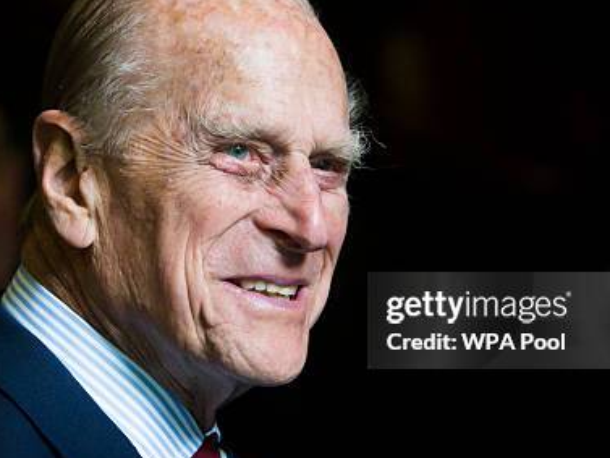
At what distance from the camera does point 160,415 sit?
11.3 ft

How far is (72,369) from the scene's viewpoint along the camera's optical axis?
3.38 metres

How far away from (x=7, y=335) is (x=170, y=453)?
0.28 metres

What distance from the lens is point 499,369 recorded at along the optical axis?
17.1ft

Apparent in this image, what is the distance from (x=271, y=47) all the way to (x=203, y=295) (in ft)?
1.01

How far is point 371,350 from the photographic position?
4952 millimetres

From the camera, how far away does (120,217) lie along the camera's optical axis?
3349 millimetres

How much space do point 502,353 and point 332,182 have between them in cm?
161

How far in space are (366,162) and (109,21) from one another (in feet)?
6.80

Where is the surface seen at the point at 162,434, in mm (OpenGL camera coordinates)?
(-180, -260, -3457)

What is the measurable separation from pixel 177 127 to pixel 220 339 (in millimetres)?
261

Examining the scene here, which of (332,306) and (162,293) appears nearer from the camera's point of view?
(162,293)

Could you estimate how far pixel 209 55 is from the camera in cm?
324

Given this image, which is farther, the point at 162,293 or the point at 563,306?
the point at 563,306

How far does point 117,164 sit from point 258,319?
0.84 feet

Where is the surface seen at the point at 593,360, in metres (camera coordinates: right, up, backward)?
(0.54, -0.25, -5.17)

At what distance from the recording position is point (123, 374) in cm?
342

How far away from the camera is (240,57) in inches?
128

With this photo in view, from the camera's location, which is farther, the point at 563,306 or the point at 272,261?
the point at 563,306

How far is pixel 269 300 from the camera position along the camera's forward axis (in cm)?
337

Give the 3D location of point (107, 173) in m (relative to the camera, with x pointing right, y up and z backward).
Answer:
(-0.24, 0.07, -3.34)
